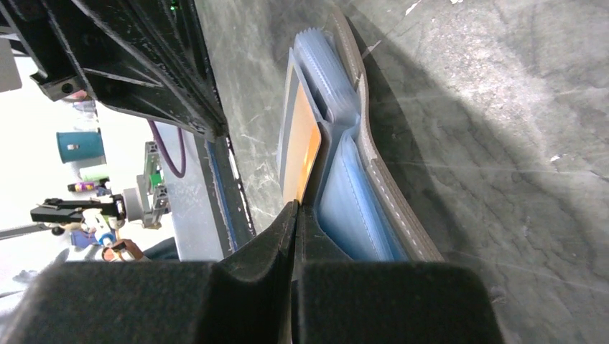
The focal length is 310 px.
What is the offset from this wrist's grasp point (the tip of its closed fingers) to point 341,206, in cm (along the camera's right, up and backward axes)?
(1.8, 0.4, 2.2)

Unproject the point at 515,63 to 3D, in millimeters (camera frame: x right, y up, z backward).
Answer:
(66, 34, -99)

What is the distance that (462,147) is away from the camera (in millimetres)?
119

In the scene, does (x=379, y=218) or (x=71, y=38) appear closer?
(x=379, y=218)

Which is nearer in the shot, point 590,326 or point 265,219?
point 590,326

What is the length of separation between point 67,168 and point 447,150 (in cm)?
296.5

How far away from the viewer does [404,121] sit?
5.48 inches

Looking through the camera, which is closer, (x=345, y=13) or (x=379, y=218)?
(x=379, y=218)

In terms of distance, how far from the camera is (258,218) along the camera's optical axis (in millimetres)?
299

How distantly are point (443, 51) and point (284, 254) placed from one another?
0.096 meters

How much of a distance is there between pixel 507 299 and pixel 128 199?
108.6 cm

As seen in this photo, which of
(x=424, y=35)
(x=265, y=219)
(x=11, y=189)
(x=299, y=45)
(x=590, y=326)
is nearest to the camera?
(x=590, y=326)

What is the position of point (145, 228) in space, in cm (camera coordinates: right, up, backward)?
(-57.4, -20.1, -107.9)

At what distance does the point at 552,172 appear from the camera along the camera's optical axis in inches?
3.75

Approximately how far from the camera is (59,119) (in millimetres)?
2430

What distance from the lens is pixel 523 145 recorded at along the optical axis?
10.1 centimetres

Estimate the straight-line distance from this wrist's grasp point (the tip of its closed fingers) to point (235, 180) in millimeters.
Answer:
204

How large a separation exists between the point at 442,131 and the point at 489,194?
0.030 m

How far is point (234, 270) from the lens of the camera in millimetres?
70

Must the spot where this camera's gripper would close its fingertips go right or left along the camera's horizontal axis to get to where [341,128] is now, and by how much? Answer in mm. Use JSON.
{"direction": "right", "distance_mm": 18}

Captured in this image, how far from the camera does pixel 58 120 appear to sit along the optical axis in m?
2.427

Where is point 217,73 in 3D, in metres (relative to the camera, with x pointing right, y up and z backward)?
(-0.100, 0.105, -0.336)

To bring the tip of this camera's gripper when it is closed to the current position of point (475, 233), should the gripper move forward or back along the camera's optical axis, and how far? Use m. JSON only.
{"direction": "back", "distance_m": 0.030}

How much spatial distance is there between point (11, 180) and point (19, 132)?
1.164 ft

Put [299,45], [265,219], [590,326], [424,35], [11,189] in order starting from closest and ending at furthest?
[590,326], [424,35], [299,45], [265,219], [11,189]

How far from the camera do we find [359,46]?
15.5 cm

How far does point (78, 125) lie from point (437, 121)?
10.068ft
